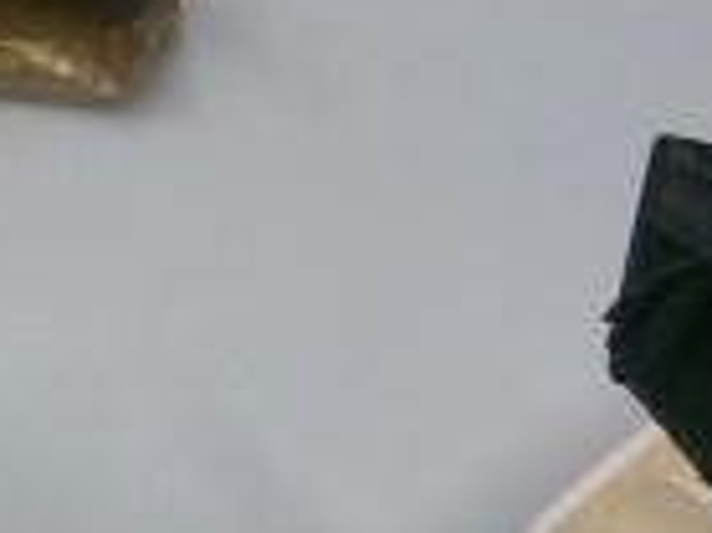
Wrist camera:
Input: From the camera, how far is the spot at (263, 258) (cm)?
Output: 34.1
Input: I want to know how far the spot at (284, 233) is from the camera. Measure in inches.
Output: 13.8
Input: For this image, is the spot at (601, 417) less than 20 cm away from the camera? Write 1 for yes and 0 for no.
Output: 0
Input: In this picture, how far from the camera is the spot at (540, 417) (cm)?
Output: 31.8
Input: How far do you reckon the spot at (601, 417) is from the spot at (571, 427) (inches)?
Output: 0.4
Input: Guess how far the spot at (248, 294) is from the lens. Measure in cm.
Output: 32.9
